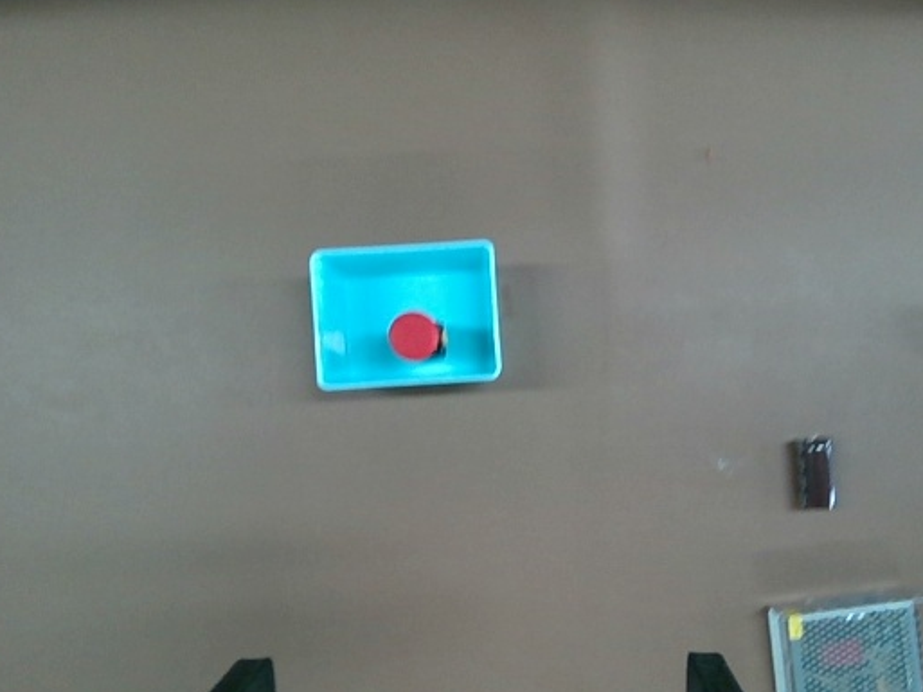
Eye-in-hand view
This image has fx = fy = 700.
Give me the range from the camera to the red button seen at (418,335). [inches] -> The depth is 21.0 inches.
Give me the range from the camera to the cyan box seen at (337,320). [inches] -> The depth is 23.2 inches.
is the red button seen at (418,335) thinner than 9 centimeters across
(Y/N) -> Y
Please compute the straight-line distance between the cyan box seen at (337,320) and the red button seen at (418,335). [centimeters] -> About 9.8 centimeters.
